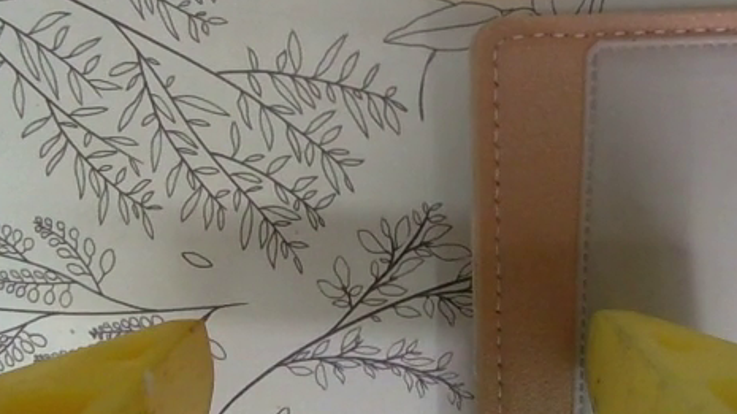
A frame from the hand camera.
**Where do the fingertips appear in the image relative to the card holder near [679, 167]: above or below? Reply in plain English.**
In the image, the fingertips are below the card holder near [679, 167].

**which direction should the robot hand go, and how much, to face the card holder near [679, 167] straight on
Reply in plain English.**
Shift 4.6 cm right and 2.1 cm up.

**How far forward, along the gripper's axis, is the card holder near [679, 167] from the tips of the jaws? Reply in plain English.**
Around 1.8 cm forward.

